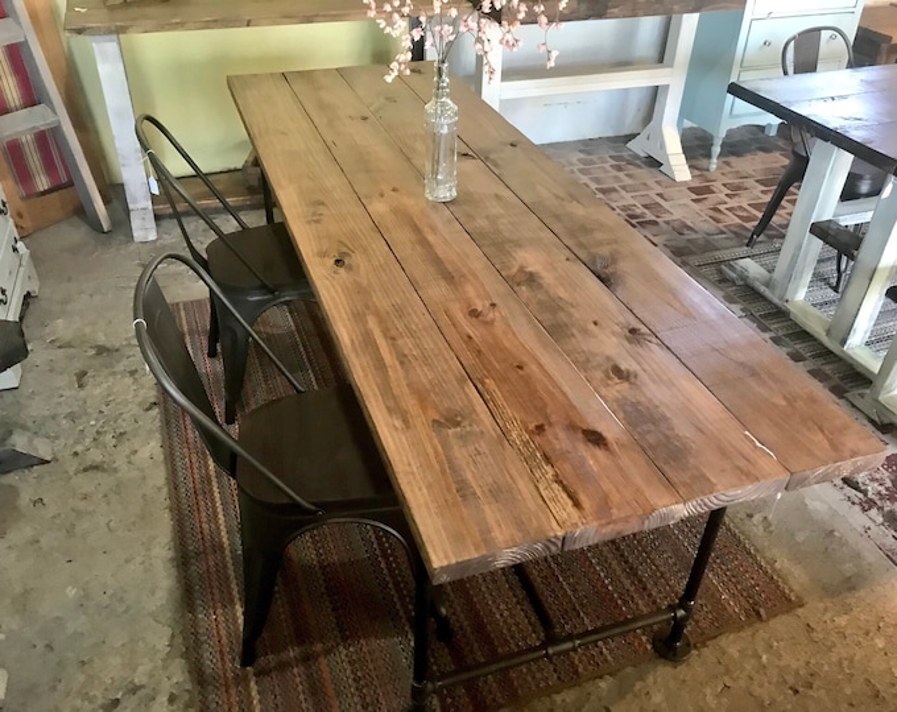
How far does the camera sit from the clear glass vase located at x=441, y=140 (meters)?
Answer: 3.21 m
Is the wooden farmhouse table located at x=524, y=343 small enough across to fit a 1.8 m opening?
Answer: yes
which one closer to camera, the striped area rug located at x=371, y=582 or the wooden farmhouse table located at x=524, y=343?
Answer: the wooden farmhouse table
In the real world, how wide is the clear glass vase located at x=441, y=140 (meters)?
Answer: 0.08 m
